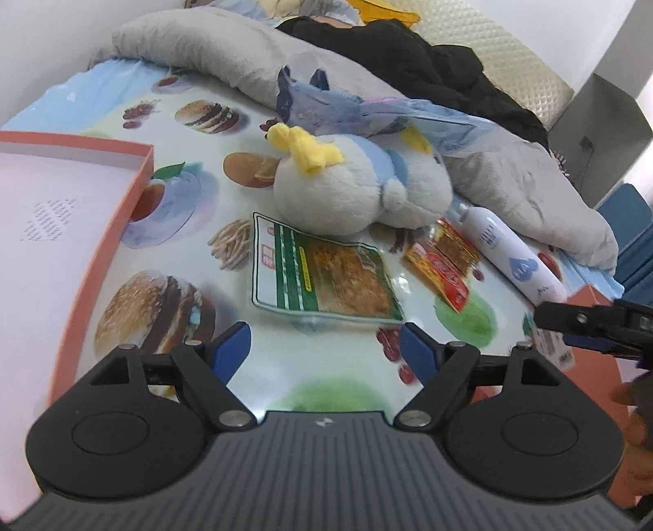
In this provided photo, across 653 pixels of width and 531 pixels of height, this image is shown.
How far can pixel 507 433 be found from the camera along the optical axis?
0.048 meters

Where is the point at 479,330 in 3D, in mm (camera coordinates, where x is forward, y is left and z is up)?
(327, -183, -89)

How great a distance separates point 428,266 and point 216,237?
0.235 m

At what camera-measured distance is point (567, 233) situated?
523 mm

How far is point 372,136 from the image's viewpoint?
0.304 m

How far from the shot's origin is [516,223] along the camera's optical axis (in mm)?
509

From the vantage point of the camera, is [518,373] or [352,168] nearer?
[518,373]

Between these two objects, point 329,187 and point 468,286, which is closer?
point 329,187

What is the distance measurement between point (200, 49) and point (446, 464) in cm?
56.2

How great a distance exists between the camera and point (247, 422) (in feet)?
0.190

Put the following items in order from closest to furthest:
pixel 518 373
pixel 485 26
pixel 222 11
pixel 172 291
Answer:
pixel 518 373 → pixel 172 291 → pixel 222 11 → pixel 485 26

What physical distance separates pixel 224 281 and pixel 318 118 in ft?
0.619

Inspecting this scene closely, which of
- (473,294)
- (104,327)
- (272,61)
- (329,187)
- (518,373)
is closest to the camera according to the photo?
(518,373)

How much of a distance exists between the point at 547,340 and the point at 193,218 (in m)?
0.468

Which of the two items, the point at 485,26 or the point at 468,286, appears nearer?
the point at 468,286

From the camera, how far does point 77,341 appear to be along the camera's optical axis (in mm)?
147

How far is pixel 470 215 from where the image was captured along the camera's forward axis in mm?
417

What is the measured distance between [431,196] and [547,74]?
1943 mm

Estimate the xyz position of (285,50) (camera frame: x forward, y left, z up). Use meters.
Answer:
(0.442, 0.071, 0.358)

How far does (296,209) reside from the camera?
271mm

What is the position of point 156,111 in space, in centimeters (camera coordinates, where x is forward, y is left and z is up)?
(34.4, 23.6, 20.0)

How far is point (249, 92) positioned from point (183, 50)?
6.14 inches

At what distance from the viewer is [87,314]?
16.4 cm
